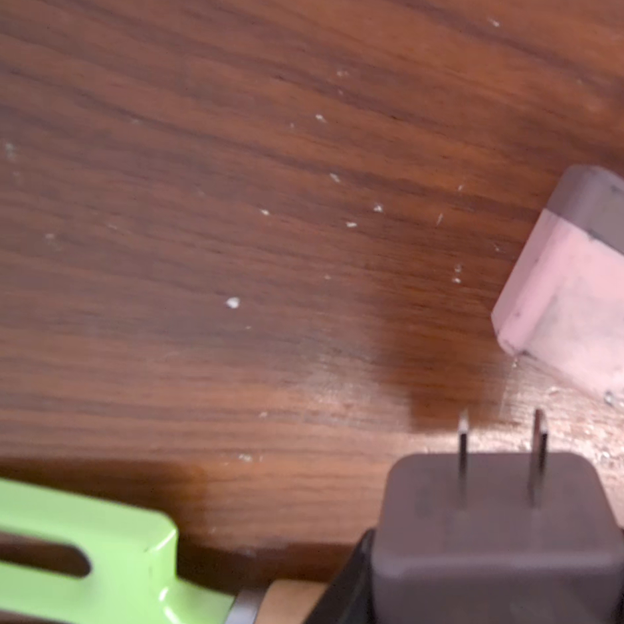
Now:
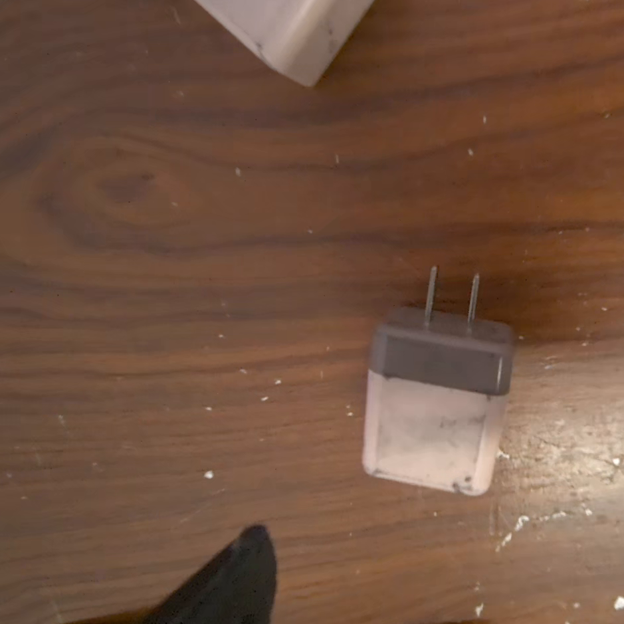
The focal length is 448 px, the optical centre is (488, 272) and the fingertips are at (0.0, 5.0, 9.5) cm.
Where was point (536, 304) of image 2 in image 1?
out of view
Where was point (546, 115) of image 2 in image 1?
out of view
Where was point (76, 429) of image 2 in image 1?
[32, 174]
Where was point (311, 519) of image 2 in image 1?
[357, 395]
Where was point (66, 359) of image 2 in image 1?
[51, 61]
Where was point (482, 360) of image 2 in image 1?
out of view
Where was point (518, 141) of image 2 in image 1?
out of view
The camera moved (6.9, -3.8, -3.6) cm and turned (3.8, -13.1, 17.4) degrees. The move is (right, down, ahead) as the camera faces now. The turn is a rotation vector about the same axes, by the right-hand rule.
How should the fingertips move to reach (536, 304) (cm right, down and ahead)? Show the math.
In image 1: out of view, so can't triangulate
Estimated depth ≈ 14.7 cm
Right of the camera = (x − centre x) × depth / focal length = (536 − 488) × 14.7 / 448 = 1.6 cm
Down from the camera = (y − centre y) × depth / focal length = (304 − 272) × 14.7 / 448 = 1.1 cm
From the fingertips = (right, down, depth) − fingertips = (1.6, 1.1, 14.7) − (0.0, 5.0, 9.5) = (1.6, -3.9, 5.2) cm
Is that point where the fingertips would close? no
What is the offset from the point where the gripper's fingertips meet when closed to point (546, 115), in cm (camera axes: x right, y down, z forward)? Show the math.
In image 1: out of view, so can't triangulate
Estimated depth ≈ 13.7 cm
Right of the camera ≈ 1.8 cm
Down from the camera ≈ -4.5 cm
From the fingertips = (right, down, depth) − fingertips = (1.8, -4.5, 13.7) − (0.0, 5.0, 9.5) = (1.8, -9.5, 4.2) cm
Is that point where the fingertips would close? no
